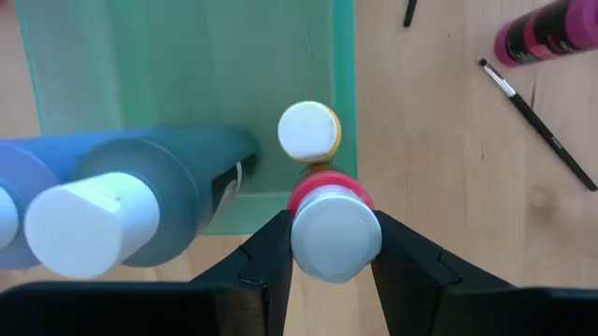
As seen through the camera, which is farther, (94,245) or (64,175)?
(64,175)

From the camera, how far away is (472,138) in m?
0.23

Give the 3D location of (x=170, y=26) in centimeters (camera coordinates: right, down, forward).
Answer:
(-9.8, -10.8, 22.4)

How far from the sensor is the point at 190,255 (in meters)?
0.26

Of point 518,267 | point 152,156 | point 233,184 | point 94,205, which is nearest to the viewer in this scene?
point 94,205

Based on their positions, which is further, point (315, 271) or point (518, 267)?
point (518, 267)

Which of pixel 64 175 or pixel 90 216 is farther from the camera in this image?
pixel 64 175

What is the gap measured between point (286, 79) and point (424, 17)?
11.0cm

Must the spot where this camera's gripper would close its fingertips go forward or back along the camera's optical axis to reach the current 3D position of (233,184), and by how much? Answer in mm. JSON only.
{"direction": "forward", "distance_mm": 43}

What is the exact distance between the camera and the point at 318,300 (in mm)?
263

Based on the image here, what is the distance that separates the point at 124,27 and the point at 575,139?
14.00 inches

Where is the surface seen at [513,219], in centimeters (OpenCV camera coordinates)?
(17.4, 4.0, 24.6)

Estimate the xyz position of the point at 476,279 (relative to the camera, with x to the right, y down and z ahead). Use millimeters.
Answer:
(35, 22, 60)

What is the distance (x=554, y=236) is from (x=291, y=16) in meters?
0.28

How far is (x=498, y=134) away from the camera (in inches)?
9.20

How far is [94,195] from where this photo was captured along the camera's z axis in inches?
3.15

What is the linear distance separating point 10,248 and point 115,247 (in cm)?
5.9

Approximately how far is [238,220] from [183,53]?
13.7cm

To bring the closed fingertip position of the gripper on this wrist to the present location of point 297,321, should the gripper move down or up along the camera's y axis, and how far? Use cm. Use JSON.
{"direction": "down", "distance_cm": 11.5}

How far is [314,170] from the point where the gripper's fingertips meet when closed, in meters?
0.03

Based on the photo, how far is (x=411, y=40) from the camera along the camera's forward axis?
222 millimetres

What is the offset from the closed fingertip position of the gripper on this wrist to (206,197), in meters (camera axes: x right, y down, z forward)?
(-0.047, -0.009, 0.007)

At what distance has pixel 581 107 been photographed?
0.749 feet

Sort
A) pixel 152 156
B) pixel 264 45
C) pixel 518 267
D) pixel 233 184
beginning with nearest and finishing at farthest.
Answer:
pixel 152 156, pixel 233 184, pixel 264 45, pixel 518 267

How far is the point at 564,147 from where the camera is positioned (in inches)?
9.22

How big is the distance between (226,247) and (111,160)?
16.9cm

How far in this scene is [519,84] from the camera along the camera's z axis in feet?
0.74
